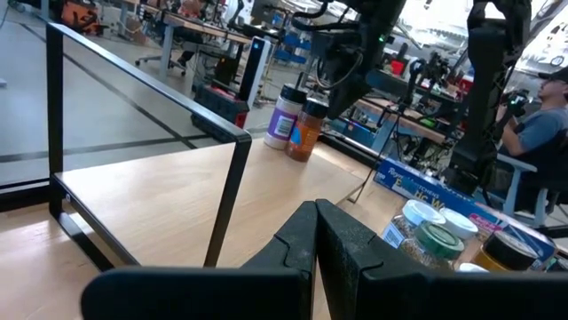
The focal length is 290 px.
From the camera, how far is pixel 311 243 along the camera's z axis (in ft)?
0.229

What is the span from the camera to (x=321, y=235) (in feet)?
0.279

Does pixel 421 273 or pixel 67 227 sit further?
pixel 67 227

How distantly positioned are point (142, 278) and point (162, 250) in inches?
8.88

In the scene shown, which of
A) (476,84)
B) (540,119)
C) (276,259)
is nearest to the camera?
(276,259)

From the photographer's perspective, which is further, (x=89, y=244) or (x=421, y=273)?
(x=89, y=244)

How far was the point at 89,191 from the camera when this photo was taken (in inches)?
10.40

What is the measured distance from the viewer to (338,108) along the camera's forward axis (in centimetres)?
45.3

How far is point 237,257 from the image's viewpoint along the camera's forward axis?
0.252 m

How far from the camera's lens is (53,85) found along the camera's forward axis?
0.783 ft

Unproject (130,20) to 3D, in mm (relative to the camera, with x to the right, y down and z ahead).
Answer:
(-2201, -1996, 4027)

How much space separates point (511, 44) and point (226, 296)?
24.23 inches

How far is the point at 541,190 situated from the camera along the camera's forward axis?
1.839 metres

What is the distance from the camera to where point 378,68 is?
1.313ft

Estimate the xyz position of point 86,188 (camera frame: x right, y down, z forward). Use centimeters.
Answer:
(-18.7, 2.5, 26.6)

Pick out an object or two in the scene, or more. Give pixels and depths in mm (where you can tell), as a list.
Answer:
- person (541,116)
- purple-and-white label (284,116): 495 mm

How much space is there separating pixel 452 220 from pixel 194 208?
0.950 ft

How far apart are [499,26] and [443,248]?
1.411 feet
